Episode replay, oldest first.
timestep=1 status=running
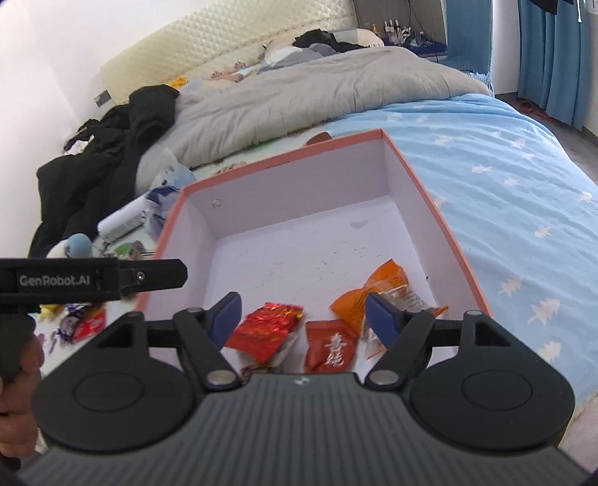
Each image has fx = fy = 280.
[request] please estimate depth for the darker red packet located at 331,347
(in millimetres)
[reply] roughly 261 millimeters
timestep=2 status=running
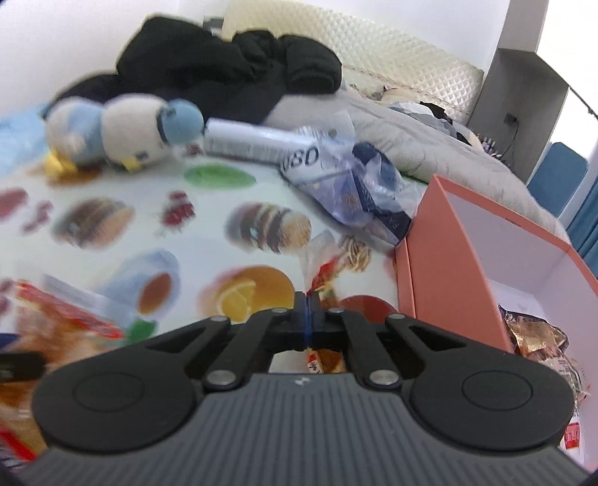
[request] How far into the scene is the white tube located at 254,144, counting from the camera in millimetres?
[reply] roughly 427 millimeters
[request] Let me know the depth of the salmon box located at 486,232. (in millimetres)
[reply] roughly 320 millimeters
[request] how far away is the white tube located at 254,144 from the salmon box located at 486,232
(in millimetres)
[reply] roughly 373 millimeters
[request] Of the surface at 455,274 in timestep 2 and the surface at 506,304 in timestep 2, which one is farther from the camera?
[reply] the surface at 506,304 in timestep 2
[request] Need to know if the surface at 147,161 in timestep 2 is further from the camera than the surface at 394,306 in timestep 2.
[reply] yes
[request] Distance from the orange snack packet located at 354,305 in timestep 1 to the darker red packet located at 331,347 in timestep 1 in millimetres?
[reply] roughly 49 millimeters
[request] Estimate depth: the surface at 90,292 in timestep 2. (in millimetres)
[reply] roughly 186 millimeters
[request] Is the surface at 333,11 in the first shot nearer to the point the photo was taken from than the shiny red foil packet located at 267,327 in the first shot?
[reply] no
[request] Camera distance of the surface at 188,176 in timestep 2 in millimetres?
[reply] roughly 372 millimeters
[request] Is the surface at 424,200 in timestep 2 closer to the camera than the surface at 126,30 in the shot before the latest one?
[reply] yes
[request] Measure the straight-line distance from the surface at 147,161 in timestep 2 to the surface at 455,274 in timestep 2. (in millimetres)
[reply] roughly 397 millimeters
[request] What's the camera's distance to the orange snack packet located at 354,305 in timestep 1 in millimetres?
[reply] roughly 273 millimeters
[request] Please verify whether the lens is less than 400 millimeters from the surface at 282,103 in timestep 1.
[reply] no
